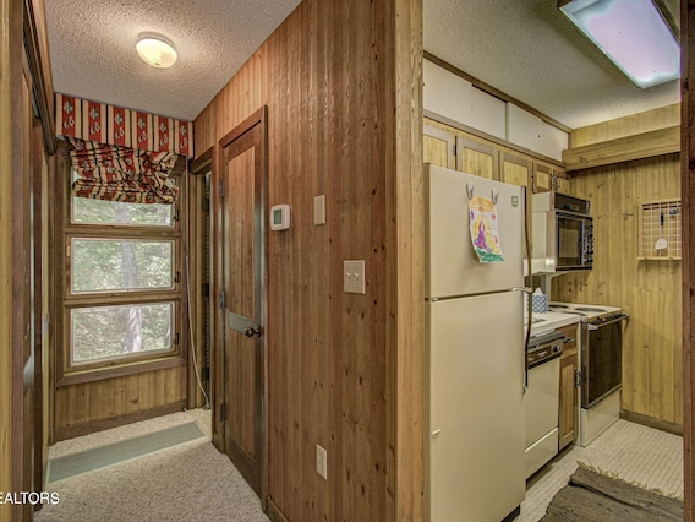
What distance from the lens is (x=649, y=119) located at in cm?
322

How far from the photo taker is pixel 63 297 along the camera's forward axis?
2788 mm

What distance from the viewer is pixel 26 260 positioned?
1355mm

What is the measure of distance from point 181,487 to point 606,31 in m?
3.59

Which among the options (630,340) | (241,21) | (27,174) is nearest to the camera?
(27,174)

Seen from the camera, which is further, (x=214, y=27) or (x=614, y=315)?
(x=614, y=315)

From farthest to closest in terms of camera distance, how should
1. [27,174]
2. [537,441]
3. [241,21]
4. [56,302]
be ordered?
[56,302] > [537,441] > [241,21] > [27,174]

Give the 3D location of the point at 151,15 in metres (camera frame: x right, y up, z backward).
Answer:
(-1.00, 1.25, -1.81)

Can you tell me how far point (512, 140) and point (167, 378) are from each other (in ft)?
11.7

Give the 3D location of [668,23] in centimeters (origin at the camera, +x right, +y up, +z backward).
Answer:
(167, 123, -191)

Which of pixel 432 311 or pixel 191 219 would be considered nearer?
pixel 432 311

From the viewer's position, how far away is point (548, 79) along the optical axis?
8.45ft

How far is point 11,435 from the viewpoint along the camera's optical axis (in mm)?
929

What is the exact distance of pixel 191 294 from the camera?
3.32 metres

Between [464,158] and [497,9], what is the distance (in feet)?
2.60

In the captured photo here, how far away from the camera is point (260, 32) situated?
1.96 meters

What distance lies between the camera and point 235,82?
2.42 m

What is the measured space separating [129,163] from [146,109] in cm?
47

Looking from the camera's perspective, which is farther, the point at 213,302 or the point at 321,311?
the point at 213,302

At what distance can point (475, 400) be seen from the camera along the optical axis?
163 centimetres

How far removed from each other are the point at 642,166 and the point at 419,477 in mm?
3441

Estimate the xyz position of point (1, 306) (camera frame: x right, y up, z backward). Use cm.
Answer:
(-75, -10, -77)

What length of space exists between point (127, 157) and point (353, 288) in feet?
8.57
